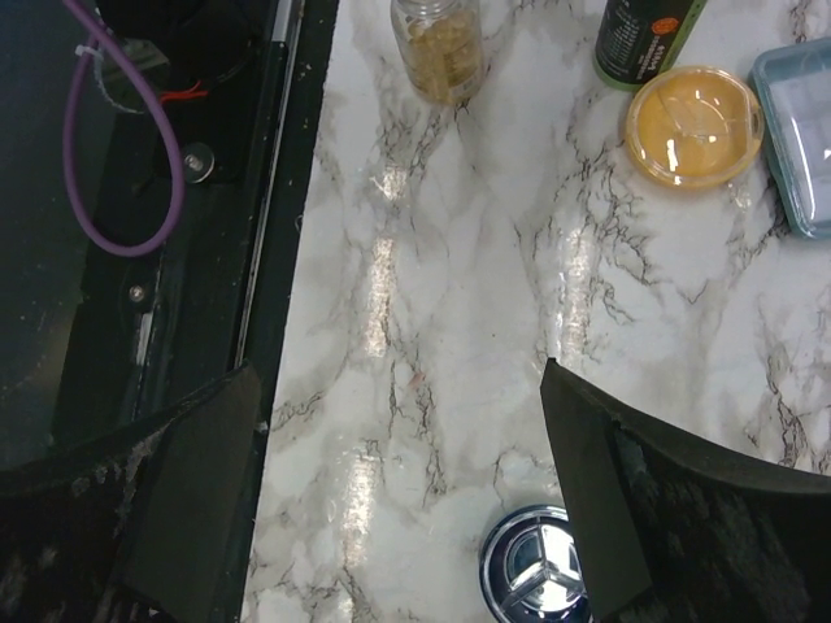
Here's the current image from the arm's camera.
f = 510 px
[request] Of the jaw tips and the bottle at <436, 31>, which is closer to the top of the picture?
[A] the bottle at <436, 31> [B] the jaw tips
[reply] A
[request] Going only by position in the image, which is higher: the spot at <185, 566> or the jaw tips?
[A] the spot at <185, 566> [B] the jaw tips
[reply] B
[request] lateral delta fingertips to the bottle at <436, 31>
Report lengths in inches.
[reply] right: 0.7 in
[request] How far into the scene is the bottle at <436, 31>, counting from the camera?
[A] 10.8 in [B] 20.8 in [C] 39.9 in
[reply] A
